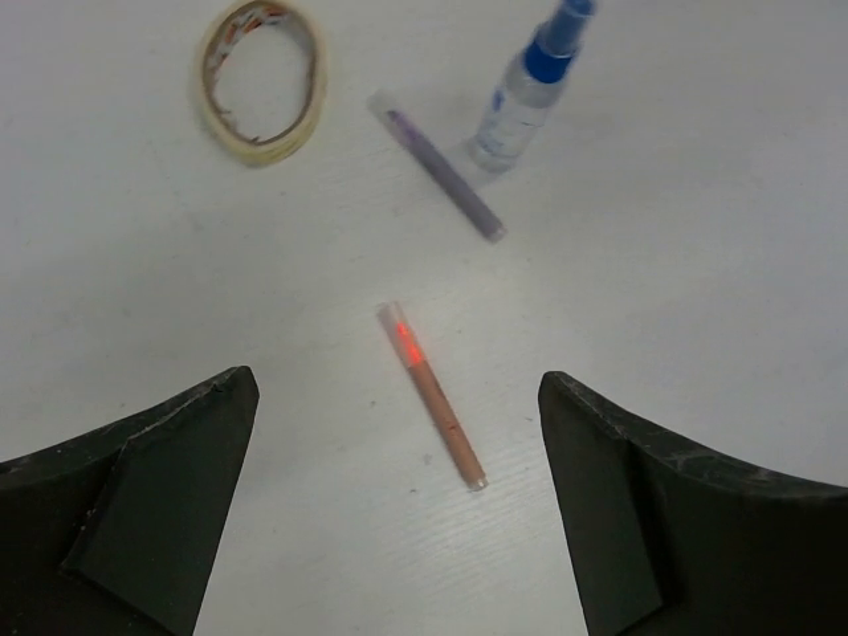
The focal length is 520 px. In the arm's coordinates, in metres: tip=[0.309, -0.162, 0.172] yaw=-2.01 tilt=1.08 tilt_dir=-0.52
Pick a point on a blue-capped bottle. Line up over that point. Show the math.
Blue-capped bottle: pixel (531, 86)
Going straight down, the gripper lands at: (365, 402)
Offset right in the image ≈ 0.073 m
Offset up in the image ≈ 0.149 m
Image right, in the arm's axes = (cos(yaw), sin(yaw)) = (cos(-2.01), sin(-2.01)) = (-0.425, -0.905)
Image up, in the arm's axes = (-sin(yaw), cos(yaw)) = (0.905, -0.425)
Move = offset right * image right + offset up * image up = 0.073 * (-0.425, -0.905) + 0.149 * (0.905, -0.425) = (0.104, -0.129) m
Goal = tip + move = (0.309, -0.162) + (0.104, -0.129) = (0.413, -0.291) m
Distance to move = sqrt(0.104^2 + (-0.129)^2) = 0.166 m
Already lined up (within 0.02 m)? 0.166 >= 0.02, so no
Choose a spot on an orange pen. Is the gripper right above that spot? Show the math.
Orange pen: pixel (392, 318)
Going straight down, the gripper lands at: (365, 402)
Offset right in the image ≈ 0.016 m
Offset up in the image ≈ 0.049 m
Image right, in the arm's axes = (cos(yaw), sin(yaw)) = (cos(-2.01), sin(-2.01)) = (-0.425, -0.905)
Image up, in the arm's axes = (-sin(yaw), cos(yaw)) = (0.905, -0.425)
Move = offset right * image right + offset up * image up = 0.016 * (-0.425, -0.905) + 0.049 * (0.905, -0.425) = (0.038, -0.035) m
Goal = tip + move = (0.309, -0.162) + (0.038, -0.035) = (0.347, -0.197) m
Distance to move = sqrt(0.038^2 + (-0.035)^2) = 0.052 m
Lined up (within 0.02 m)? 0.052 >= 0.02, so no
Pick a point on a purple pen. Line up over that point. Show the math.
Purple pen: pixel (419, 146)
Going straight down, the gripper lands at: (365, 402)
Offset right in the image ≈ 0.029 m
Offset up in the image ≈ 0.159 m
Image right, in the arm's axes = (cos(yaw), sin(yaw)) = (cos(-2.01), sin(-2.01)) = (-0.425, -0.905)
Image up, in the arm's axes = (-sin(yaw), cos(yaw)) = (0.905, -0.425)
Move = offset right * image right + offset up * image up = 0.029 * (-0.425, -0.905) + 0.159 * (0.905, -0.425) = (0.132, -0.094) m
Goal = tip + move = (0.309, -0.162) + (0.132, -0.094) = (0.441, -0.256) m
Distance to move = sqrt(0.132^2 + (-0.094)^2) = 0.162 m
Already lined up (within 0.02 m)? 0.162 >= 0.02, so no
